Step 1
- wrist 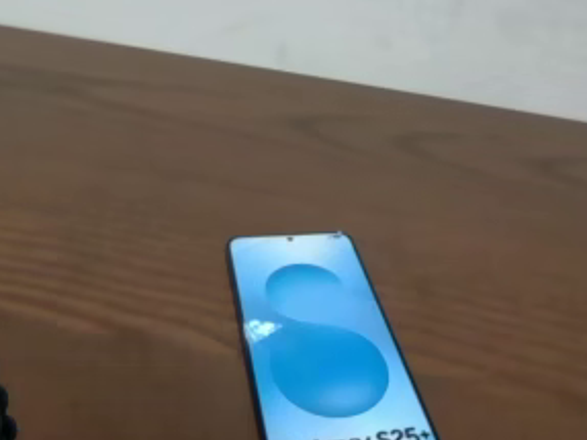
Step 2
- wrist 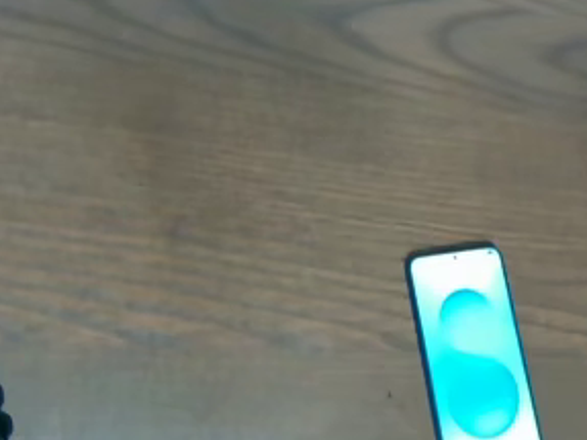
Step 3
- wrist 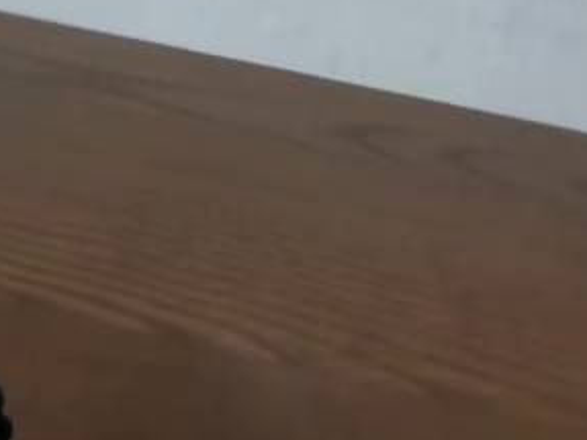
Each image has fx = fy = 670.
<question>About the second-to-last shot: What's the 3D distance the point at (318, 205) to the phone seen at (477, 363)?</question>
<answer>15.7 centimeters</answer>
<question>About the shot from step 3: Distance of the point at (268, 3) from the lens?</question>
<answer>58.7 centimeters</answer>
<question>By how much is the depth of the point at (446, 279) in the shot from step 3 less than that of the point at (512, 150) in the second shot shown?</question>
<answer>12.6 centimeters</answer>
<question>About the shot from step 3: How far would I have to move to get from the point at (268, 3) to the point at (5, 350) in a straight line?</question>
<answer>39.0 centimeters</answer>
